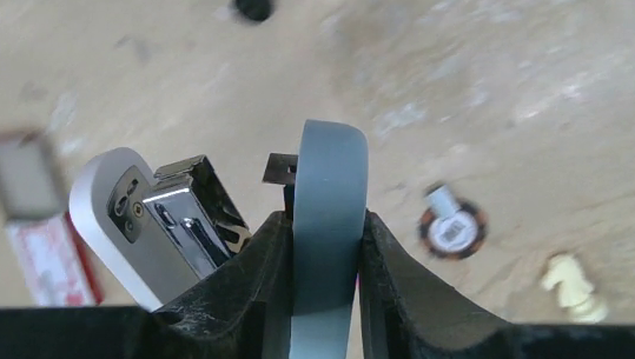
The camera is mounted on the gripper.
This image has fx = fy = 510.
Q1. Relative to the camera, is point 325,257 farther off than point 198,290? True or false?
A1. True.

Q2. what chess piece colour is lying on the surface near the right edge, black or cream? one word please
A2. cream

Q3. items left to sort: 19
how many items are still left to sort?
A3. there are 19 items left to sort.

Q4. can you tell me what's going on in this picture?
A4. a black gripper is holding a long pale blue-grey object above a beige, marbled surface, with a phone-like item, a metal lighter-like object, a cream chess piece, a poker chip and a few other small things around it.

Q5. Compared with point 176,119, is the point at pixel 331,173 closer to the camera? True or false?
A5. True.

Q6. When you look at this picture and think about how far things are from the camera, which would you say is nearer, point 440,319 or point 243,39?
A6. Point 440,319.

